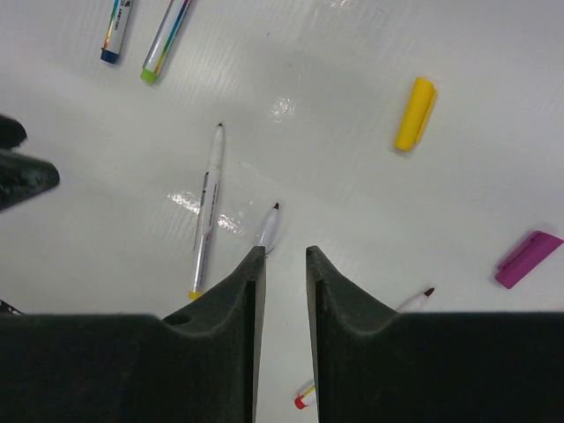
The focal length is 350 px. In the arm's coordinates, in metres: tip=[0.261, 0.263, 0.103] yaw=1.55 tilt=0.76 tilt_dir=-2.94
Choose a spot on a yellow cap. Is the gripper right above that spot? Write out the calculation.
Yellow cap: pixel (424, 94)
Spot straight below the gripper: (314, 219)
Error right in the image ≈ 0.065 m
Error up in the image ≈ 0.076 m
Image right, in the arm's axes = (cos(yaw), sin(yaw)) = (cos(1.55), sin(1.55)) = (0.021, 1.000)
Image up, in the arm's axes = (-sin(yaw), cos(yaw)) = (-1.000, 0.021)
Move = error right × image right + error up × image up = 0.065 × (0.021, 1.000) + 0.076 × (-1.000, 0.021) = (-0.075, 0.067) m
Target = tip + move = (0.261, 0.263) + (-0.075, 0.067) = (0.186, 0.330) m
Length of the move = √((-0.075)² + 0.067²) = 0.101 m
Lined up (within 0.02 m)? 0.101 ≥ 0.02, so no
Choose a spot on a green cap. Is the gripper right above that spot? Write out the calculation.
Green cap: pixel (150, 77)
Spot straight below the gripper: (314, 219)
Error right in the image ≈ -0.110 m
Error up in the image ≈ 0.096 m
Image right, in the arm's axes = (cos(yaw), sin(yaw)) = (cos(1.55), sin(1.55)) = (0.021, 1.000)
Image up, in the arm's axes = (-sin(yaw), cos(yaw)) = (-1.000, 0.021)
Move = error right × image right + error up × image up = -0.110 × (0.021, 1.000) + 0.096 × (-1.000, 0.021) = (-0.098, -0.108) m
Target = tip + move = (0.261, 0.263) + (-0.098, -0.108) = (0.163, 0.155) m
Length of the move = √((-0.098)² + (-0.108)²) = 0.146 m
Lined up (within 0.02 m)? 0.146 ≥ 0.02, so no
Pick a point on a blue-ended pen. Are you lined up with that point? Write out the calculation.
Blue-ended pen: pixel (110, 56)
Spot straight below the gripper: (314, 219)
Error right in the image ≈ -0.139 m
Error up in the image ≈ 0.111 m
Image right, in the arm's axes = (cos(yaw), sin(yaw)) = (cos(1.55), sin(1.55)) = (0.021, 1.000)
Image up, in the arm's axes = (-sin(yaw), cos(yaw)) = (-1.000, 0.021)
Move = error right × image right + error up × image up = -0.139 × (0.021, 1.000) + 0.111 × (-1.000, 0.021) = (-0.114, -0.137) m
Target = tip + move = (0.261, 0.263) + (-0.114, -0.137) = (0.147, 0.126) m
Length of the move = √((-0.114)² + (-0.137)²) = 0.178 m
Lined up (within 0.02 m)? 0.178 ≥ 0.02, so no
